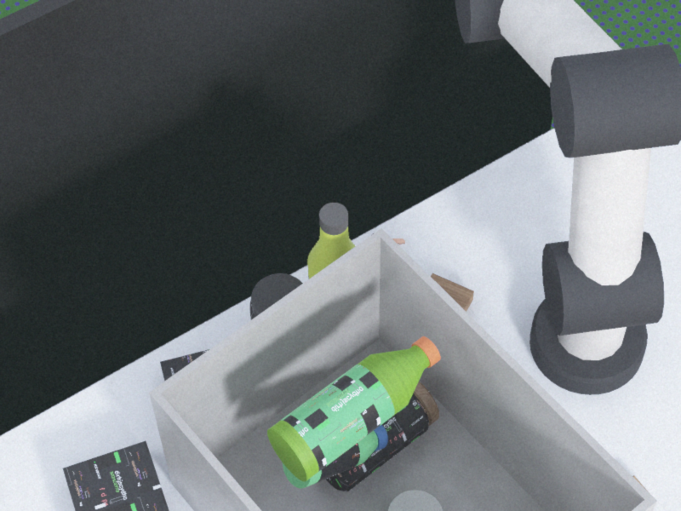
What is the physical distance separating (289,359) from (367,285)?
116 mm

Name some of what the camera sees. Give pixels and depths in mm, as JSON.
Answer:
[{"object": "bottle", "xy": [350, 408], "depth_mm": 1546}]

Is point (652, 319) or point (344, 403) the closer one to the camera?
point (344, 403)

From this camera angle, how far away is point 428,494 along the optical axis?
1.680 meters

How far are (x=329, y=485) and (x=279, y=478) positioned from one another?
56mm

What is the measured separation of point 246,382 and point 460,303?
0.988ft

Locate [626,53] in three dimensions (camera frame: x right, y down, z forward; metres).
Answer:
(0.275, -0.195, 1.517)

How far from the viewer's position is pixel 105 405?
70.31 inches

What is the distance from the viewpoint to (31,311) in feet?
6.573

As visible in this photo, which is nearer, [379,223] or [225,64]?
[225,64]

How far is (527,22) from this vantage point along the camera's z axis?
159.7cm

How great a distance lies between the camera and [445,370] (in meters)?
1.709

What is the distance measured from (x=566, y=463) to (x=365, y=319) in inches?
11.80

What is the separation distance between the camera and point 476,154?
237.6cm

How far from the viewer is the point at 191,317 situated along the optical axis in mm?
2248

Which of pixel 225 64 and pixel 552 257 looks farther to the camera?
pixel 225 64

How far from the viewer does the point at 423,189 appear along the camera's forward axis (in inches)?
93.01

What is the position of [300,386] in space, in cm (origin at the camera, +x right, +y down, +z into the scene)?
(-4.4, 14.7, 176.6)
